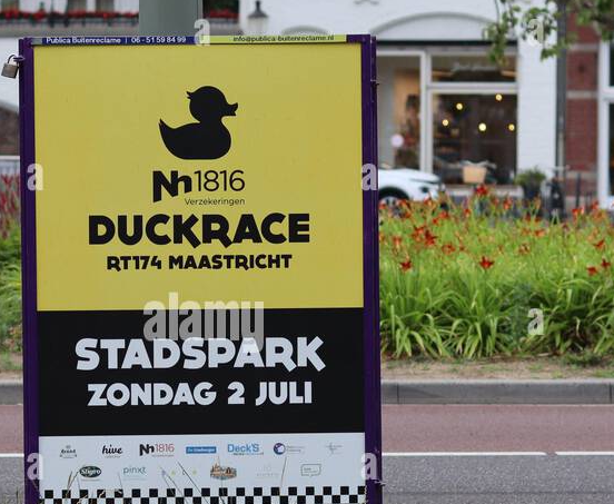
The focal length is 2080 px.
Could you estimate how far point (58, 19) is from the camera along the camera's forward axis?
146ft

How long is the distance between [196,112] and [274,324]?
0.82 m

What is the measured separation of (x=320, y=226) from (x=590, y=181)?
3604 centimetres

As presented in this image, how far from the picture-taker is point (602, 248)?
19.2 metres

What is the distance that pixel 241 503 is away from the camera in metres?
7.55

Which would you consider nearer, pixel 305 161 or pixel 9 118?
pixel 305 161

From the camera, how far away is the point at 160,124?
7547 mm

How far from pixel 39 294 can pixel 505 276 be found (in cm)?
1124

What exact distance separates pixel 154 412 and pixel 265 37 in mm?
1413

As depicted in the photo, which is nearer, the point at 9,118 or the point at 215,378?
the point at 215,378

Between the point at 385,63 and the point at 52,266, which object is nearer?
the point at 52,266

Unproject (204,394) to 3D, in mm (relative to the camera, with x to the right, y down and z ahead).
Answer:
(-374, 517, 7532)

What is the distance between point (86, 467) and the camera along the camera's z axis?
7.49 metres

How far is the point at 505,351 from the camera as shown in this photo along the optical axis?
17.9 metres

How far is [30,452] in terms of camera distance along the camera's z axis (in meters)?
7.51

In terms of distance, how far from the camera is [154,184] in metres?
7.54

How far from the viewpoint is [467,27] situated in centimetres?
4344

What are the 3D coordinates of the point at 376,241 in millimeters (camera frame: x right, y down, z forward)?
(249, -35, 7486)

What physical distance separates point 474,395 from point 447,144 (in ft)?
89.3

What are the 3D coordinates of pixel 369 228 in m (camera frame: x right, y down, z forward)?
(0.23, -0.08, 7.63)

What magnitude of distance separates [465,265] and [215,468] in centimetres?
1128
